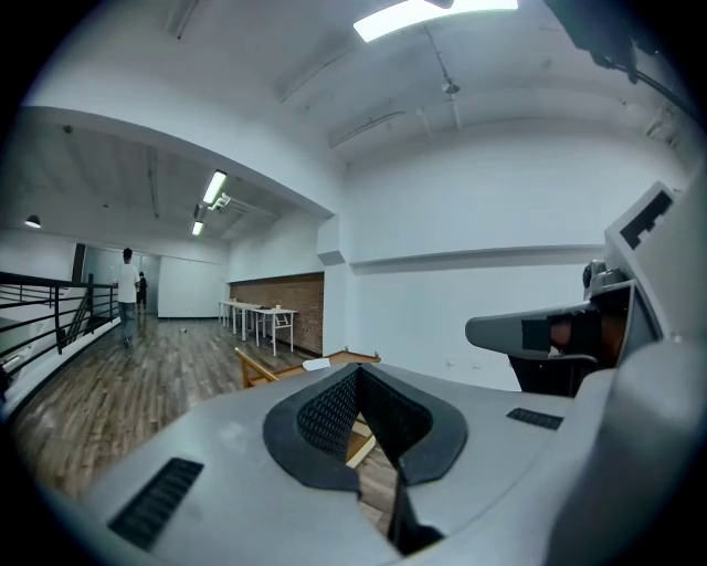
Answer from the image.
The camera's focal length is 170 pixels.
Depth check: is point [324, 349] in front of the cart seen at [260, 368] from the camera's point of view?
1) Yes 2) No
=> 2) No
